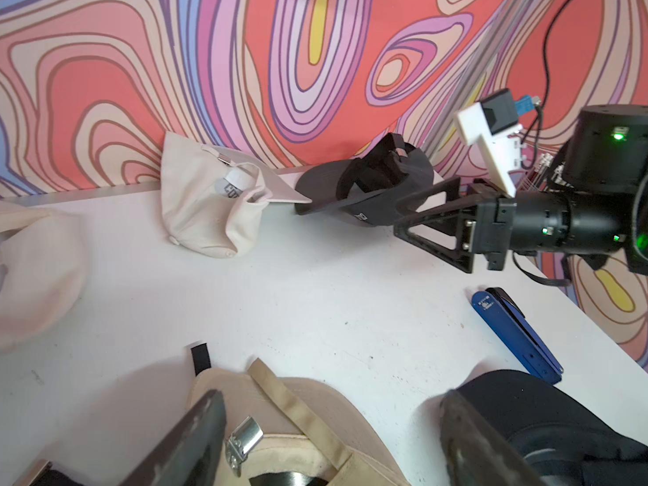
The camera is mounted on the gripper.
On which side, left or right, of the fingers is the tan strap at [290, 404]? I'm going with left.
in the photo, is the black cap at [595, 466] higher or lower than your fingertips The black cap at [595, 466] is lower in the photo.
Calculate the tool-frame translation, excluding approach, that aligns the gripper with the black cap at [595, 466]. Aligning the claw with the black cap at [595, 466] in gripper coordinates takes 28.4 cm to the right and 25.6 cm down.
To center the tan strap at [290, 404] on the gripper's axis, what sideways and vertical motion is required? Go 3.7 cm to the left and 17.1 cm down.
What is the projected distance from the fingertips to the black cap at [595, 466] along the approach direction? 11.5 cm or so.
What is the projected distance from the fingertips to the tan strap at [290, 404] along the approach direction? Close to 12.3 cm.
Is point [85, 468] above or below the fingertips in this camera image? In the camera image, point [85, 468] is below the fingertips.
